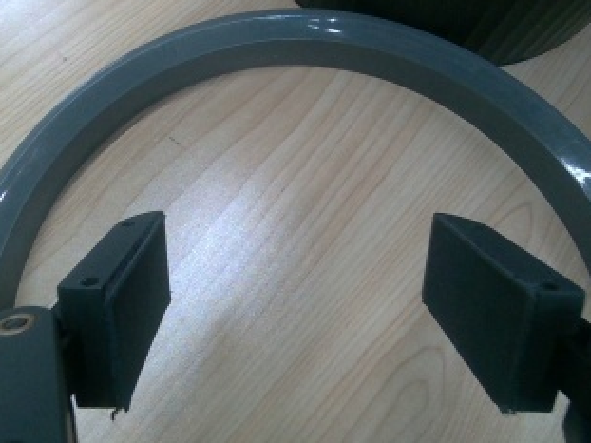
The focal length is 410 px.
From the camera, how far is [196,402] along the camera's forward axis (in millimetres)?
144

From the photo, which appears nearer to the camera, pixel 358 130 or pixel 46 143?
pixel 46 143

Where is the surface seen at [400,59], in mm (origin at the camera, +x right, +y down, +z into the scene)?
(47, -73, 190)

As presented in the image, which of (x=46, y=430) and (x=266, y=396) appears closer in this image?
(x=46, y=430)

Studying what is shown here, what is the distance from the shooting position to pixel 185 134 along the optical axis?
0.18 m

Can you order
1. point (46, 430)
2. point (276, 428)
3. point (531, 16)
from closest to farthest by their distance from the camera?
point (46, 430) → point (276, 428) → point (531, 16)

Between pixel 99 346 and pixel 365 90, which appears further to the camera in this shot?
pixel 365 90

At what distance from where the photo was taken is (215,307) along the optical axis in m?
0.16

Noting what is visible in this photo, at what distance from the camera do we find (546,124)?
180mm

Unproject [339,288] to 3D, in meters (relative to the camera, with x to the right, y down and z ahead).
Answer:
(0.017, 0.026, 0.164)

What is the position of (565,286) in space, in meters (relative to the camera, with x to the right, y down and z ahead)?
(0.045, 0.011, 0.073)

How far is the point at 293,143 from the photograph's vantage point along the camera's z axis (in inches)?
7.27

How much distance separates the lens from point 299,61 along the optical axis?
198 millimetres

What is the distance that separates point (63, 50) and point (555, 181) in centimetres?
23.1

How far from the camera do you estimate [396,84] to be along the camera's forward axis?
0.661 ft

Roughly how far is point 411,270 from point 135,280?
119 mm

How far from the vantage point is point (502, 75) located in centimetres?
18.5

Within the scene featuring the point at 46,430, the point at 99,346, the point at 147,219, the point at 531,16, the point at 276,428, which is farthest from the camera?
the point at 531,16

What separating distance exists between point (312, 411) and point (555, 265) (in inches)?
4.52

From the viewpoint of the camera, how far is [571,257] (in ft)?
0.58

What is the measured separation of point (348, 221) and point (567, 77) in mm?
136

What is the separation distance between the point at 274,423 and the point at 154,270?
0.08 metres

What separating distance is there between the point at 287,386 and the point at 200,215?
0.245 ft
